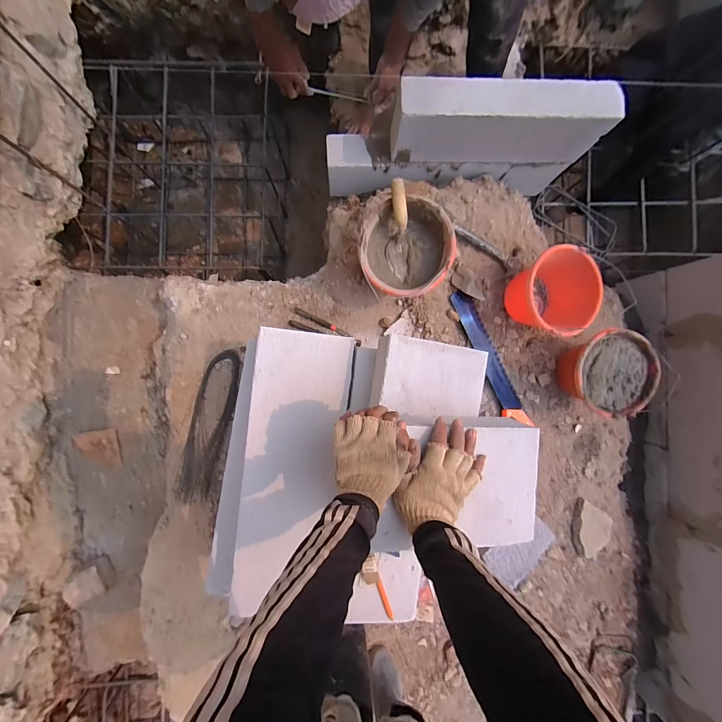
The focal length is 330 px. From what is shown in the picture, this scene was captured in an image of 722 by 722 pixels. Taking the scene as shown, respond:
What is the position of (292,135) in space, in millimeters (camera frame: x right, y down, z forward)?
(-372, -1229, 1821)

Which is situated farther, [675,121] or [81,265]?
[81,265]

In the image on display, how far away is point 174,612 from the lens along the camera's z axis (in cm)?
92.2

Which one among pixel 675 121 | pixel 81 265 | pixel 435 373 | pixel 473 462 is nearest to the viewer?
pixel 473 462

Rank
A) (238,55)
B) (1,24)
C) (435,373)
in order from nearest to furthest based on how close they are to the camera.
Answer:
(435,373) < (1,24) < (238,55)

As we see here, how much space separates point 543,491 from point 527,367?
0.41 metres

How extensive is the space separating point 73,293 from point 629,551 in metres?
2.13

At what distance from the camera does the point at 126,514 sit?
1214 mm

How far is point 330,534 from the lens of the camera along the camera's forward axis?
387 mm

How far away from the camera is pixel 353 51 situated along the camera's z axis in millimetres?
1239

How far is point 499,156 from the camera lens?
102.4 cm

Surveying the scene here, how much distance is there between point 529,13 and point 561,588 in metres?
2.09

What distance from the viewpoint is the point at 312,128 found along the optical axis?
1.76 m

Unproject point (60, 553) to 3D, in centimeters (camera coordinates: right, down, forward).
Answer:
(-103.1, 65.9, 114.4)

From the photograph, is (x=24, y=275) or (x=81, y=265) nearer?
(x=24, y=275)

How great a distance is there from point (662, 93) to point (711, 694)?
1.98m

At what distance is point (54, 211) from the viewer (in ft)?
3.78

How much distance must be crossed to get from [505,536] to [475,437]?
0.19m

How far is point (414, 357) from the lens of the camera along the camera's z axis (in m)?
0.63

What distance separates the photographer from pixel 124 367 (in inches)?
47.46

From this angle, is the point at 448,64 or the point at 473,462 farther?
the point at 448,64

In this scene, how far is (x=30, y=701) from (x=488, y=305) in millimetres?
1906

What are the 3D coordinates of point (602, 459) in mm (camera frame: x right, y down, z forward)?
(785, 319, 1084)
